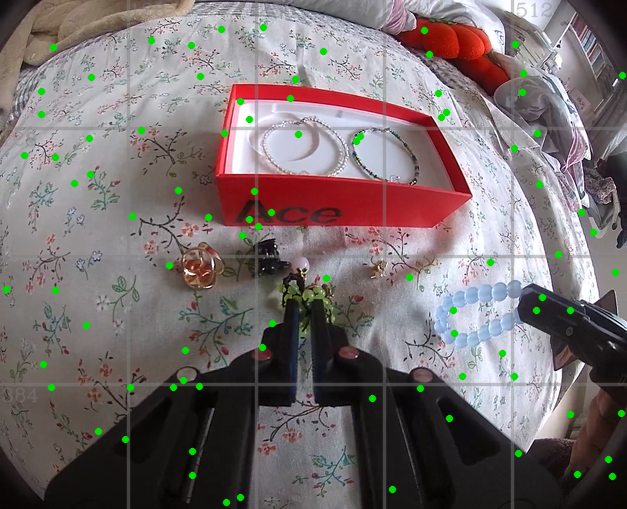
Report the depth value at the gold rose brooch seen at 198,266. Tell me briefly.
13.9 centimeters.

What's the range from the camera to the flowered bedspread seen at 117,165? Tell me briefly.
Close to 15.0 centimeters.

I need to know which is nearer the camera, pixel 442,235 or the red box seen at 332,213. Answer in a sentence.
The red box seen at 332,213 is the nearer one.

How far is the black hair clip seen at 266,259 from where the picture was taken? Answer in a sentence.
The camera is 14.4 centimeters from the black hair clip seen at 266,259.

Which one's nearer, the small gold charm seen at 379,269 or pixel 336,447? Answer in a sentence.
Pixel 336,447 is closer to the camera.

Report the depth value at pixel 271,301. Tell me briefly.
Close to 14.6 centimeters.

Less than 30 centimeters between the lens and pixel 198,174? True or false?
true

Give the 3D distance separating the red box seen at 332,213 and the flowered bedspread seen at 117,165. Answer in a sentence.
The distance is about 18.3 centimeters.

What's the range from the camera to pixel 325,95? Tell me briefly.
About 16.0 centimeters.

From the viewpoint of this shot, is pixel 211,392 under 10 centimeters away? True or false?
true

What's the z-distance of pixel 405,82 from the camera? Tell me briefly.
Somewhere near 32.1 centimeters.

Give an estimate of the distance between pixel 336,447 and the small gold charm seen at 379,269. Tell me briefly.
approx 12.7 centimeters

